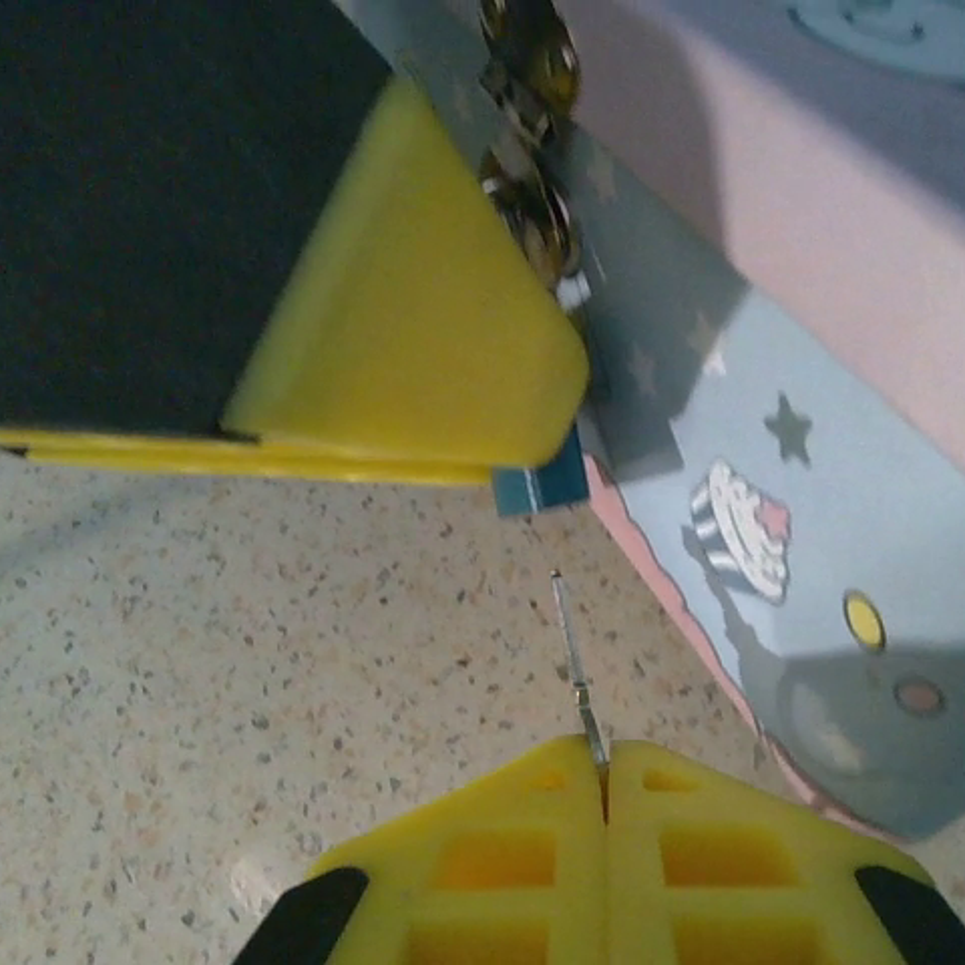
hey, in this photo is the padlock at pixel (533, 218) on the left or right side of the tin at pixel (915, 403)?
left
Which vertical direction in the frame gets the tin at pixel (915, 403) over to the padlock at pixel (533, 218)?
up
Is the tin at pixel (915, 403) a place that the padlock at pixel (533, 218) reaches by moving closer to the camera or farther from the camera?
closer
